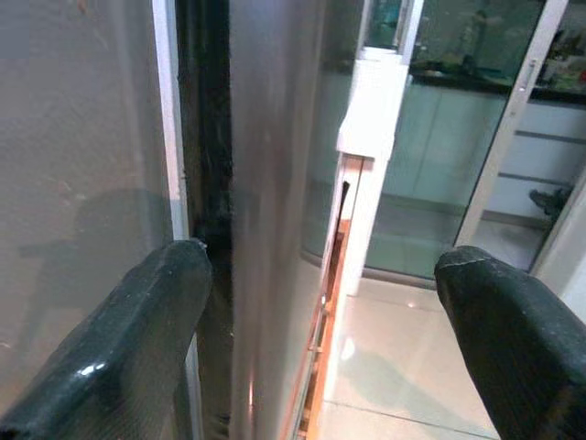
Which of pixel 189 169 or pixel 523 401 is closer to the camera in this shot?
pixel 523 401

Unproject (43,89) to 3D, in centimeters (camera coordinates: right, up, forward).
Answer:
(-5.8, 3.1, 8.7)

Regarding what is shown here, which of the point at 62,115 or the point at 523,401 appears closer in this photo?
the point at 523,401

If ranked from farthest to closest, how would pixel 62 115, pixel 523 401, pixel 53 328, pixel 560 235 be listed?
pixel 560 235
pixel 53 328
pixel 62 115
pixel 523 401

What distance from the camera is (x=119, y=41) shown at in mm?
79

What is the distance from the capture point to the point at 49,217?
106mm

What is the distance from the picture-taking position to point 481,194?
129.4cm

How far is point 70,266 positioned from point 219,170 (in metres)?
0.07

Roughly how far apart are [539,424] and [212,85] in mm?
86

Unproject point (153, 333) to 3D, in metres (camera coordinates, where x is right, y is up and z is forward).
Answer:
(-0.025, -0.020, 0.067)

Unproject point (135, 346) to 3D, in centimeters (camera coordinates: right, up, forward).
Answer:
(-2.6, -2.1, 6.2)

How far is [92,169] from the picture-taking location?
9.8cm

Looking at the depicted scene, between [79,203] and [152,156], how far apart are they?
0.03 meters

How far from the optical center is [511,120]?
3.863 feet

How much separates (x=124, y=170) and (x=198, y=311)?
42 mm

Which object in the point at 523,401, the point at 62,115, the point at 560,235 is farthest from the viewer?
the point at 560,235

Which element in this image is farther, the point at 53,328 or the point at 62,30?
the point at 53,328

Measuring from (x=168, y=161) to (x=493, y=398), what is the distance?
8.9cm

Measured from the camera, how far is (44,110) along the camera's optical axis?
8.9cm

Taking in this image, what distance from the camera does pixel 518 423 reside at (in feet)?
0.22

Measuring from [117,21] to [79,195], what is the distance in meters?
0.05

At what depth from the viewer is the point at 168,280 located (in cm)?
7.5

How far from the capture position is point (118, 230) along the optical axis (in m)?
0.11
